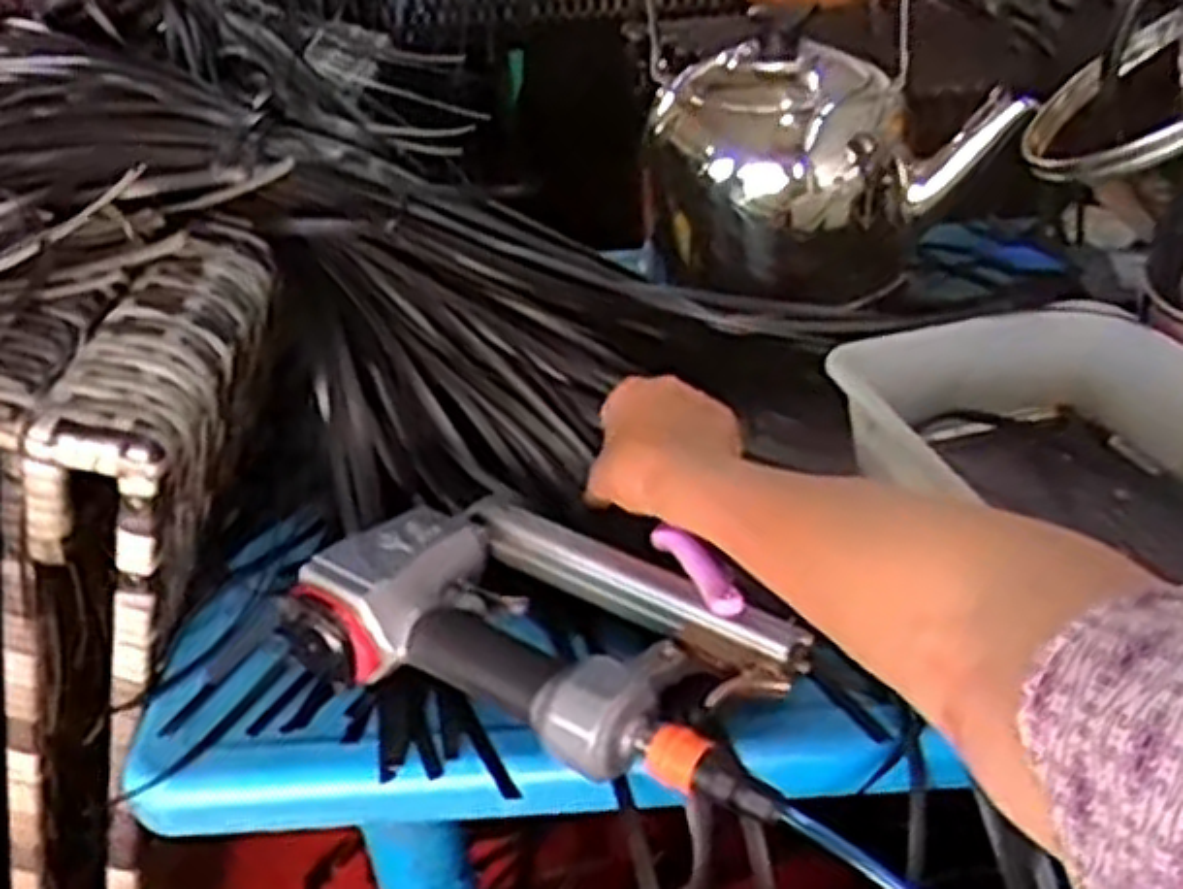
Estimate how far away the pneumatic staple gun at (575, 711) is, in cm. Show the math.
Opposite edges: (368, 528), (788, 691)
Physical size ≈ 23.1 cm
Size in pixels = √((788 - 368)² + (691 - 528)²) = 451 px
Focal length ≈ 1230 px
Distance = focal length · physical size / size in pixels = 1230 · 23.1 / 451 = 63.0 cm
